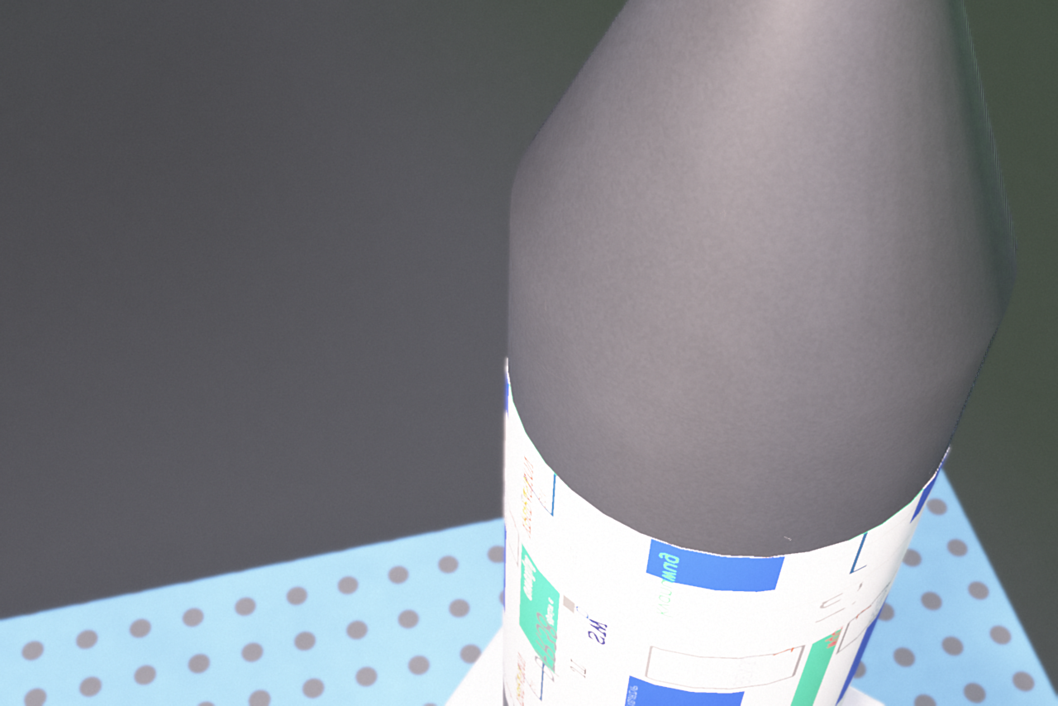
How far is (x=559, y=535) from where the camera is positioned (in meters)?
0.251

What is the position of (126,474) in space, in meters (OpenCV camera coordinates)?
(-0.415, 0.125, 1.556)

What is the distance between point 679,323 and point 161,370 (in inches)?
59.09

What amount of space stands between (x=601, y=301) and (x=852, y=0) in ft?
0.175

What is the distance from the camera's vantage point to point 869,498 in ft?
0.738

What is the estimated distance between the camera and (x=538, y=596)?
0.901 feet

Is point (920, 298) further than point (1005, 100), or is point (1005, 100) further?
point (1005, 100)

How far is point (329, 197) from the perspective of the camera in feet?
5.931

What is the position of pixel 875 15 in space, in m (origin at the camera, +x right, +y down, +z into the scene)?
(0.041, -0.040, 0.178)

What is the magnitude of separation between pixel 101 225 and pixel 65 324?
0.152 m

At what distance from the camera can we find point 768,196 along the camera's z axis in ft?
0.618

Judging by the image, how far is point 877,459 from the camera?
216 millimetres

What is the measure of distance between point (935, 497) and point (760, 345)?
52.1cm

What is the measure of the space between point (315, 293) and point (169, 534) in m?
0.343

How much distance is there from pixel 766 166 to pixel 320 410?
1.450 m

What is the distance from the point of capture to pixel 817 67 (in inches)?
7.08

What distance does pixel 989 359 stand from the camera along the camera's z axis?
1674 mm

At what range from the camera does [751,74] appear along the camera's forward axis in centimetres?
18.2

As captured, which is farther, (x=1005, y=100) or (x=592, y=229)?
(x=1005, y=100)

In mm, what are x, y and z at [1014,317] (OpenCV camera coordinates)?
(552, -40, 1713)
